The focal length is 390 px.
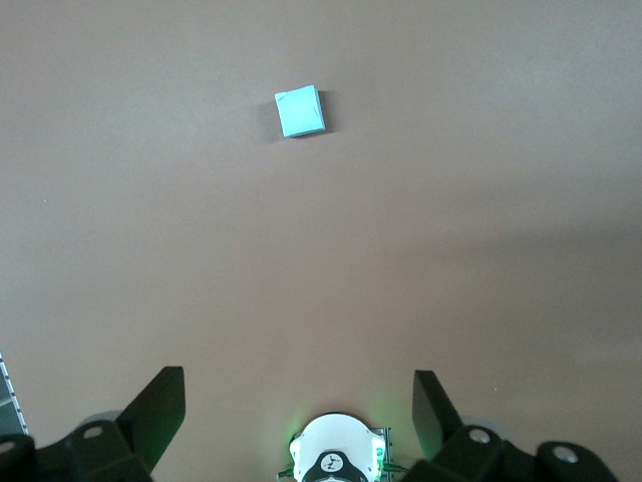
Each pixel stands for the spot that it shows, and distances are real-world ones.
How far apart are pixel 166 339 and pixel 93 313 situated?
0.146 metres

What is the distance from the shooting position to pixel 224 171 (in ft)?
2.140

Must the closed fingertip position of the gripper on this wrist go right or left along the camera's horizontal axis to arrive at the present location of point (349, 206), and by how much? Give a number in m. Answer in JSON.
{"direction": "right", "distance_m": 0.053}

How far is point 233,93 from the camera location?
619mm

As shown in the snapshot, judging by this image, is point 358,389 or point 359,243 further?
point 358,389

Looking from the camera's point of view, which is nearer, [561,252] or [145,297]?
[561,252]

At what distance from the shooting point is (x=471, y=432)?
10.7 cm

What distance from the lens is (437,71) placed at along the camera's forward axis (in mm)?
595

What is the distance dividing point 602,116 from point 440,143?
248mm

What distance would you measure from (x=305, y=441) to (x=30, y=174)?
697 mm

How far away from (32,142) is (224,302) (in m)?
0.426

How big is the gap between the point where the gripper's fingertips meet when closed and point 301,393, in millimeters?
630

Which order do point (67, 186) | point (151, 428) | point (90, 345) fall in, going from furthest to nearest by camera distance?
point (90, 345) → point (67, 186) → point (151, 428)

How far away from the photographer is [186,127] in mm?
637

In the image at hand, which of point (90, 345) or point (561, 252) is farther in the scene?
point (90, 345)

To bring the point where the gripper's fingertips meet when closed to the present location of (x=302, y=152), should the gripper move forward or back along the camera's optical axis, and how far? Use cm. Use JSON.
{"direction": "forward", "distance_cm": 47.3}

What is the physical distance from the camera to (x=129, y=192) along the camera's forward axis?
671 millimetres

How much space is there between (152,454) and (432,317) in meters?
0.630

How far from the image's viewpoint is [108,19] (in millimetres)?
602

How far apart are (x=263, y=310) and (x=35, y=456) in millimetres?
618

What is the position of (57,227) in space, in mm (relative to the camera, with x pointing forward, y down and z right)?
(695, -32, -481)

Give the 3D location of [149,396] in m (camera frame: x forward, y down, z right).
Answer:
(0.125, 0.049, -0.056)

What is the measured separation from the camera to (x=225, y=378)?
754mm

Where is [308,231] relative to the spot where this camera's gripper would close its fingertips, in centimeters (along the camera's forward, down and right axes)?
(50.6, -8.6, -1.7)

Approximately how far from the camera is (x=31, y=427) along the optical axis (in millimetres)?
811

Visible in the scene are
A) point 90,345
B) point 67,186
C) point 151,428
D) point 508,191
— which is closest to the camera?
point 151,428

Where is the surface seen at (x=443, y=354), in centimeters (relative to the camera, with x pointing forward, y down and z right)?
(71.5, 20.2, 22.1)
